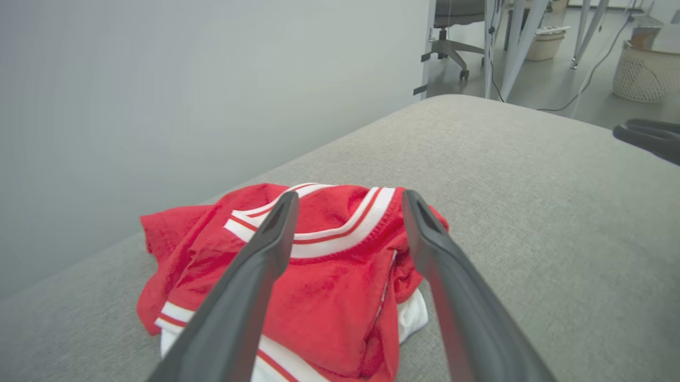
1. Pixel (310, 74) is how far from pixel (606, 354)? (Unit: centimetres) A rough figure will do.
60 cm.
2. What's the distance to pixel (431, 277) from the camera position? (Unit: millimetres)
78 mm.
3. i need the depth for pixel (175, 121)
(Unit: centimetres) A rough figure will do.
47 cm.
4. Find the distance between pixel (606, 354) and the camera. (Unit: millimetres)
168 mm.
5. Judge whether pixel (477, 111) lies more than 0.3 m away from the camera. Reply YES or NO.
YES.
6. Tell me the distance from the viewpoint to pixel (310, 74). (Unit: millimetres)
571 mm.
